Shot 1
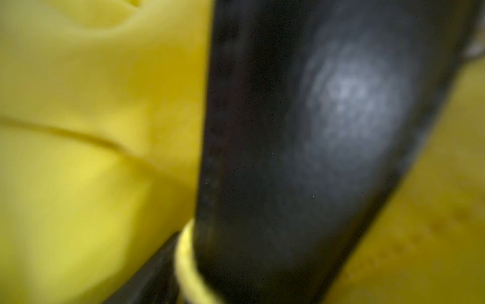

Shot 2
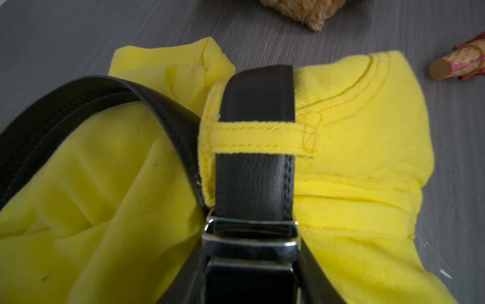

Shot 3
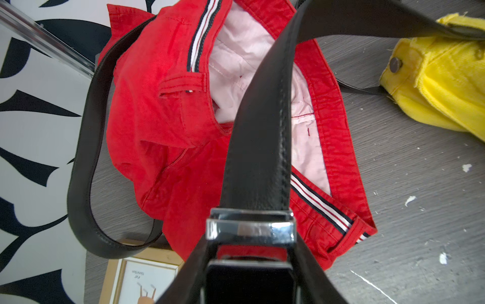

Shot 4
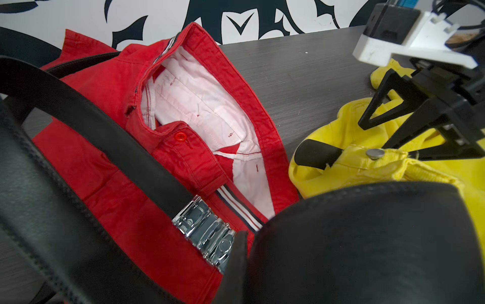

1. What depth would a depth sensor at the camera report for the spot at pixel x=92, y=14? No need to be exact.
I'd say 387mm.
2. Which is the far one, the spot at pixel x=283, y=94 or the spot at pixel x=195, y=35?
That would be the spot at pixel x=283, y=94.
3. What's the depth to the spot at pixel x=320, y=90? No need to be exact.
Estimated at 417mm.
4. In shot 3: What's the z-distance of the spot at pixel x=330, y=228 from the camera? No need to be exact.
Maybe 189mm.
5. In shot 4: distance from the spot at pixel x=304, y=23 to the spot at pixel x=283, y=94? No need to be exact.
Close to 339mm.
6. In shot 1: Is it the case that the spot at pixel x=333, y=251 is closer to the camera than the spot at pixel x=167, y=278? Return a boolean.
True
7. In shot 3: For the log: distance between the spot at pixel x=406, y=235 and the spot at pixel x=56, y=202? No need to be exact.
Close to 596mm.
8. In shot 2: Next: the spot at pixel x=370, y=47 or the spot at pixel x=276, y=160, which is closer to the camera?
That's the spot at pixel x=276, y=160.
